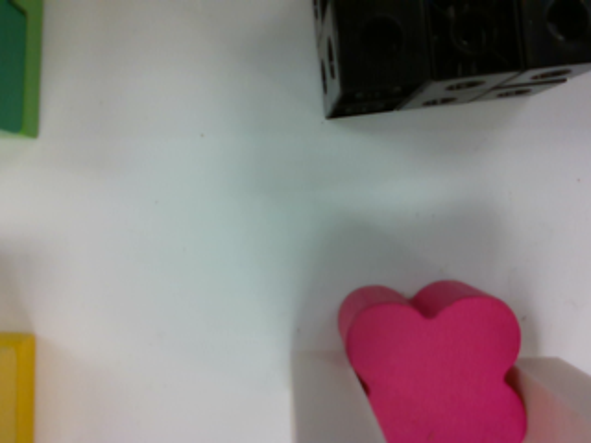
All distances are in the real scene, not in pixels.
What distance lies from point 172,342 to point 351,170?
68 millimetres

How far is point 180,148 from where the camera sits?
6.03 inches

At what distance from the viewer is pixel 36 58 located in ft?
0.486

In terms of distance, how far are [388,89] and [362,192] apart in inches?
1.54

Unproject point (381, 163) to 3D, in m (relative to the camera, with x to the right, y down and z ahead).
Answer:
(0.023, -0.016, 0.155)

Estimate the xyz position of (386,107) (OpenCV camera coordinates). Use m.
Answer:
(0.023, -0.029, 0.146)

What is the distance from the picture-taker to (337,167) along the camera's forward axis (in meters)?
0.155

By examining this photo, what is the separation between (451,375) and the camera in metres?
0.128

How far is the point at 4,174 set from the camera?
0.498ft

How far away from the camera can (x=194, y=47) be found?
0.152 metres

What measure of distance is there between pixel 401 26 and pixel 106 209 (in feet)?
0.292

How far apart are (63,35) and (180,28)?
31 mm

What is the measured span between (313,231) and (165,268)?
0.136 feet

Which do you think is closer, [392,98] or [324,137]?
[392,98]

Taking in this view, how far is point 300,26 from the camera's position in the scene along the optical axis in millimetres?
153

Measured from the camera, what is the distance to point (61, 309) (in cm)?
15.3

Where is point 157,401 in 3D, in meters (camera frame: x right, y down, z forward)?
(-0.038, 0.049, 0.155)

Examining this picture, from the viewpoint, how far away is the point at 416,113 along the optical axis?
155mm

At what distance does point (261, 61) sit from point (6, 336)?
9.9 centimetres

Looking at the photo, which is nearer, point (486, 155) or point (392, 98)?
point (392, 98)
